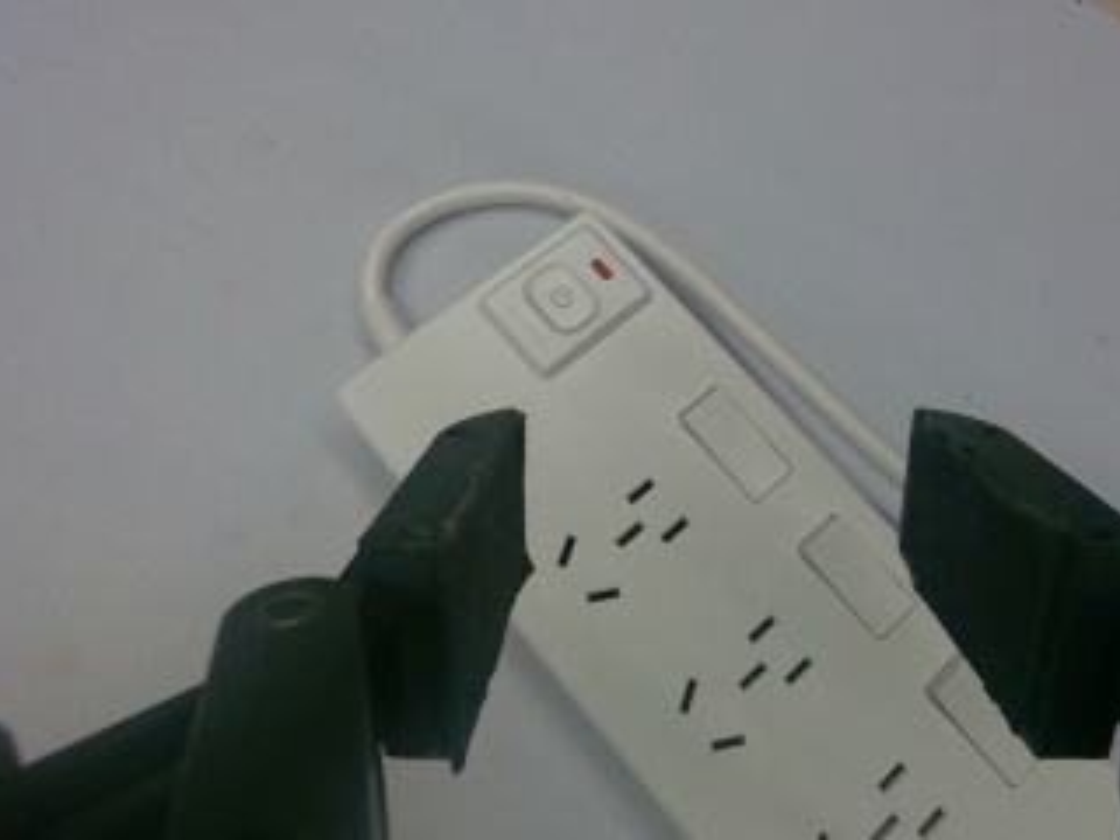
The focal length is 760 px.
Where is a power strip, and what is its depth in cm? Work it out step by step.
Pixel: (733, 631)
Edges: (603, 732), (858, 498)
Span in pixels = sqrt((858 - 603)^2 + (732 - 498)^2) = 346 px
True span: about 8.3 cm
Distance = focal length * true span / span in pixels = 760 * 8.3 / 346 = 18.2 cm
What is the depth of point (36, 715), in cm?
18.6
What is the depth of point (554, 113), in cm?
24.7
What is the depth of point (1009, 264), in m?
0.241
